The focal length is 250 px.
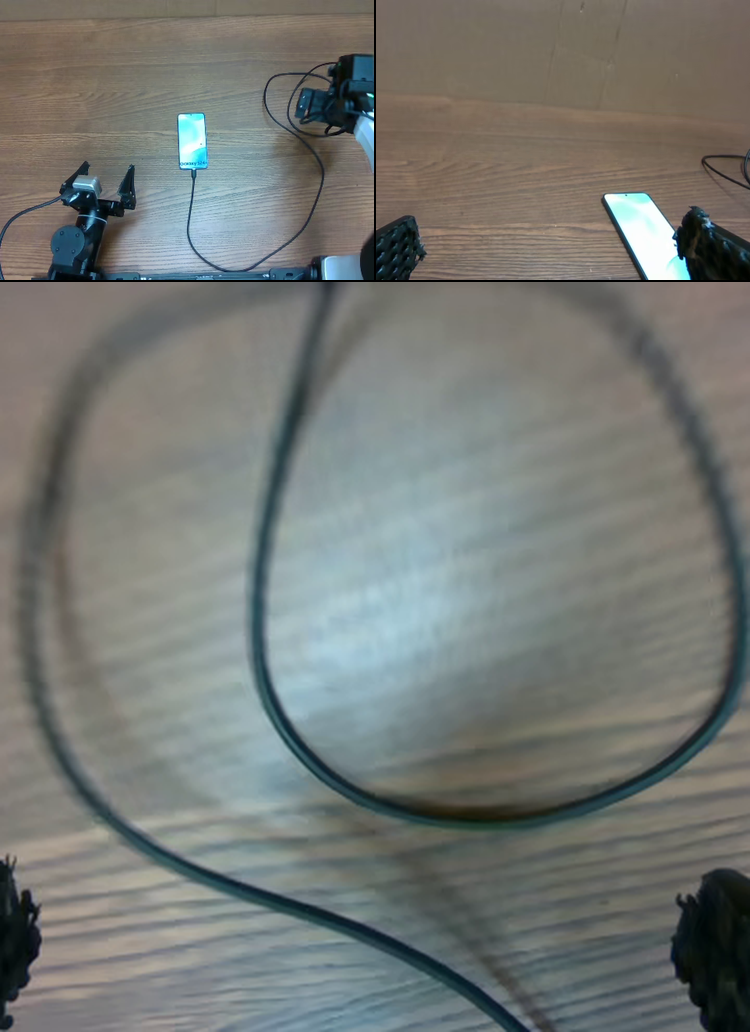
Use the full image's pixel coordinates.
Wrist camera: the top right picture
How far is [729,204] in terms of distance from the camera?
0.43 meters

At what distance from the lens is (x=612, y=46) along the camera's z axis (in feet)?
1.97

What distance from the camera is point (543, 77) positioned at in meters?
0.60

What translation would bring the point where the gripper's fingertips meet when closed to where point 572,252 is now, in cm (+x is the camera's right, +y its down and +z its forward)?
(1.9, 9.3, 19.2)

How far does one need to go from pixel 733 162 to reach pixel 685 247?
22.37 inches

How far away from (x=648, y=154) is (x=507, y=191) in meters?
0.30

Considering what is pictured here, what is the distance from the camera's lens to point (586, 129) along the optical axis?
0.56 meters

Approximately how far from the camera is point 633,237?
0.32 meters

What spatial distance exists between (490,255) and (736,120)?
2.742ft

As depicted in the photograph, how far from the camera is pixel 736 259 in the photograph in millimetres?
71

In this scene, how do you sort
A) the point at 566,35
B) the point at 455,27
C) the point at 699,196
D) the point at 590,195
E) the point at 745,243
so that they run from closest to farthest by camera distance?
the point at 745,243
the point at 590,195
the point at 699,196
the point at 455,27
the point at 566,35

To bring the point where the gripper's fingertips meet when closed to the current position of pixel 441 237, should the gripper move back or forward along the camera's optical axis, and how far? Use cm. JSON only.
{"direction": "forward", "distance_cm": 17.0}

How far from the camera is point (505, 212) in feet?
1.03

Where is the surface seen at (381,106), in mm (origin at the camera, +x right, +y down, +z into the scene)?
(-362, -68, 474)

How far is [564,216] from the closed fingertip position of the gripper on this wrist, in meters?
0.24

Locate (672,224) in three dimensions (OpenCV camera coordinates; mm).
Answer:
(150, 117, 359)

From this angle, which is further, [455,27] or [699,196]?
[455,27]

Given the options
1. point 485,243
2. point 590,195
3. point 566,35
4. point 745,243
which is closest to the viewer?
point 745,243

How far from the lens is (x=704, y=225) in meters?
0.09

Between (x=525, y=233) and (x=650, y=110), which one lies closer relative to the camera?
(x=525, y=233)

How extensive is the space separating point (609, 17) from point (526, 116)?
0.28 meters

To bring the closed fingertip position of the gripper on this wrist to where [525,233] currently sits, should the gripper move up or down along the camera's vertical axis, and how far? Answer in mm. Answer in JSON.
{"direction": "down", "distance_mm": 76}

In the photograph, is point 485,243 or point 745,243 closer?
point 745,243

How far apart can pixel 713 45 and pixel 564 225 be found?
617 mm

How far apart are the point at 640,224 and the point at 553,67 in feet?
1.30

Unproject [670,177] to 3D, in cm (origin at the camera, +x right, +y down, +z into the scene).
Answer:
(18.9, 6.6, 46.3)

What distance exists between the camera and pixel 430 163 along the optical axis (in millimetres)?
361
